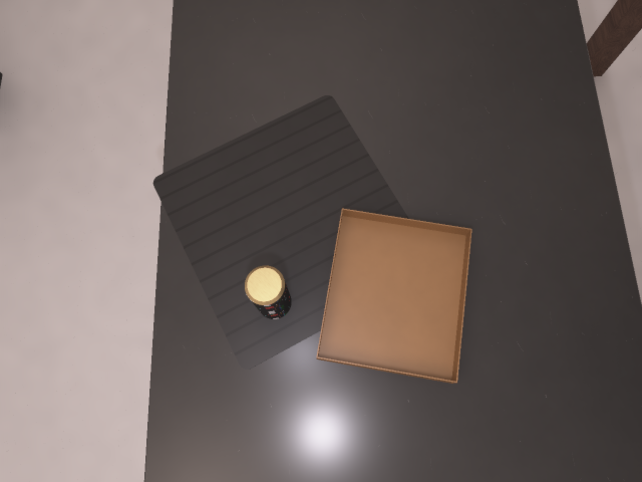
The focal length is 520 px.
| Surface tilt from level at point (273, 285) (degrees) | 0 |
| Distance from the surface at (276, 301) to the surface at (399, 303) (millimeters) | 218 |
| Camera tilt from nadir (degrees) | 17 |
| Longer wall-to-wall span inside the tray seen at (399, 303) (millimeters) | 229 |
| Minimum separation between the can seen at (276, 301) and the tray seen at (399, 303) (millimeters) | 53 |
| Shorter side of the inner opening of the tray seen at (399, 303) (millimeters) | 200 |
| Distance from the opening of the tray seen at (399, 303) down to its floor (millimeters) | 30 |
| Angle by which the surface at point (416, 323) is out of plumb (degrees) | 90 |
